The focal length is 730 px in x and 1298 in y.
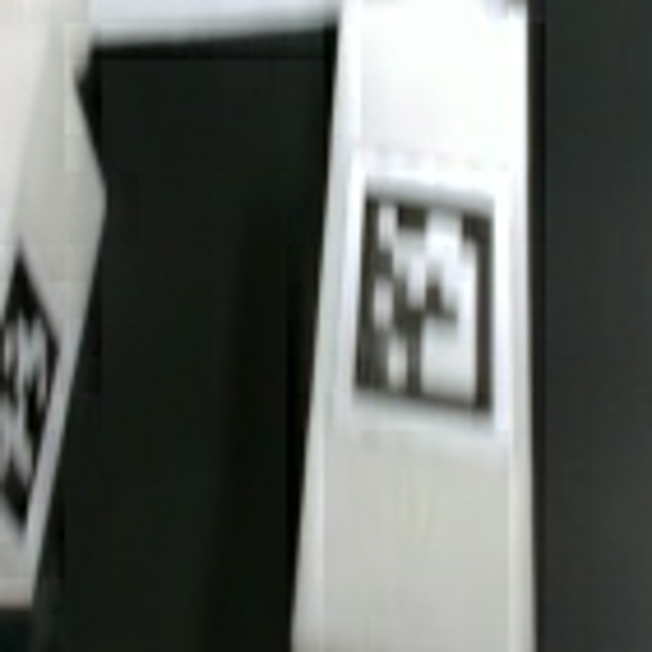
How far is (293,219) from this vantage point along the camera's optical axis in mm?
145

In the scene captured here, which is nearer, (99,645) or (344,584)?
(344,584)

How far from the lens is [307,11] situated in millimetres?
158

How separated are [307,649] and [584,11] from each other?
0.344 ft

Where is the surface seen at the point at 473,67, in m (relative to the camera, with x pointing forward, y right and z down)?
(0.117, 0.024, -0.024)

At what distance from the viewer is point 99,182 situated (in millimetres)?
141

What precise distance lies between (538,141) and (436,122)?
1.70 inches

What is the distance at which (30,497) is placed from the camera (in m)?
0.125

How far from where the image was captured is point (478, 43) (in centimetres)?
11.8

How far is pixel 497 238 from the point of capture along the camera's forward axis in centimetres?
10.9

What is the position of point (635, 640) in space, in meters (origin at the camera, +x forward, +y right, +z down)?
(0.123, 0.052, 0.029)

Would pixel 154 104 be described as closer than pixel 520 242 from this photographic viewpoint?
No

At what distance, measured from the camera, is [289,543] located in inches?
5.06

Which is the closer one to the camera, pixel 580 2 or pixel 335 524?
pixel 335 524

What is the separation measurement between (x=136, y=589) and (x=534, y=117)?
0.093 meters

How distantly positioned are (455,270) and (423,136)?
0.55 inches

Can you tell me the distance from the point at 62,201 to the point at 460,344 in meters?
0.071

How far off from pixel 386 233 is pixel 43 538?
0.223 feet

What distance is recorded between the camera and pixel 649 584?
0.125m

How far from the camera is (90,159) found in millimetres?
137

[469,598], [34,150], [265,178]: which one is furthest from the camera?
[265,178]

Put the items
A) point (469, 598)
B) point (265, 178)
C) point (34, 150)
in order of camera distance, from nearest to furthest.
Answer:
1. point (469, 598)
2. point (34, 150)
3. point (265, 178)

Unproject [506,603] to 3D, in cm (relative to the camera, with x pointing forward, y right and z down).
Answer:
(9.4, 2.3, 2.0)
